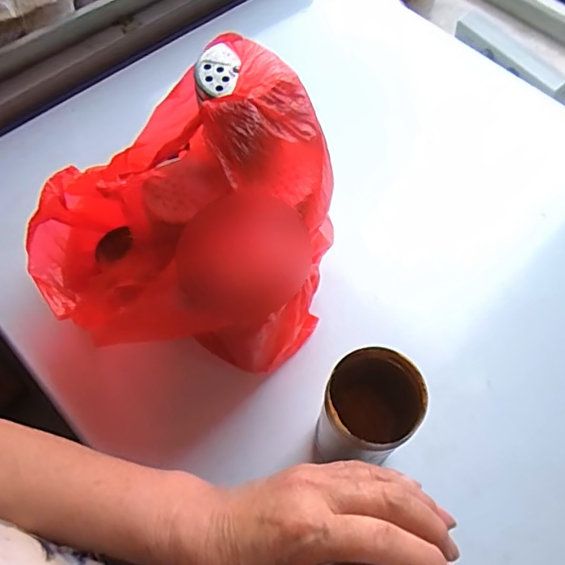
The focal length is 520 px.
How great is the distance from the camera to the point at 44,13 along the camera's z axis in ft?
1.947

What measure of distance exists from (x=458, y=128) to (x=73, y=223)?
489 millimetres

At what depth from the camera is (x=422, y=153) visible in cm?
72.3

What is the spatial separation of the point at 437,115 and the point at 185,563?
63.1cm

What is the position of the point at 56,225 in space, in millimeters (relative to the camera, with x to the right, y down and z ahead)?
(-207, -52, 480)

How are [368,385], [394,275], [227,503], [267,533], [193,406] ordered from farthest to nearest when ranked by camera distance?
1. [394,275]
2. [193,406]
3. [368,385]
4. [227,503]
5. [267,533]

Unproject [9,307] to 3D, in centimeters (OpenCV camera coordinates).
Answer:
(-28.3, 2.7, 54.1)

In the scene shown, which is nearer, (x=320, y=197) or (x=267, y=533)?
(x=267, y=533)

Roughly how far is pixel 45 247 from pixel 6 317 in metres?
0.109

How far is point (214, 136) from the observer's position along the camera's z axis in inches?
13.52

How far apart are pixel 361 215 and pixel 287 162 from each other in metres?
0.485

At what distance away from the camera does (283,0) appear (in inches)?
29.99

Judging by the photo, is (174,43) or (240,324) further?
(174,43)

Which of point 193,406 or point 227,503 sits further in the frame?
point 193,406

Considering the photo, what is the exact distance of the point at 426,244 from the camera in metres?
0.709

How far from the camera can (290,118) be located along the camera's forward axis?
355mm

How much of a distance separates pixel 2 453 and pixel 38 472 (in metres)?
0.028

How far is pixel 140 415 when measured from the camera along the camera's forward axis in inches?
18.95

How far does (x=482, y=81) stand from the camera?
0.663m

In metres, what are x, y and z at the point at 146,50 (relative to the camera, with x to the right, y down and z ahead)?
(-0.172, -0.292, 0.666)

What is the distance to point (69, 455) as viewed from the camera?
0.314m

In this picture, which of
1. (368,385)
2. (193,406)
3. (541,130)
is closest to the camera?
(368,385)

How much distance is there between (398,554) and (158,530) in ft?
0.413
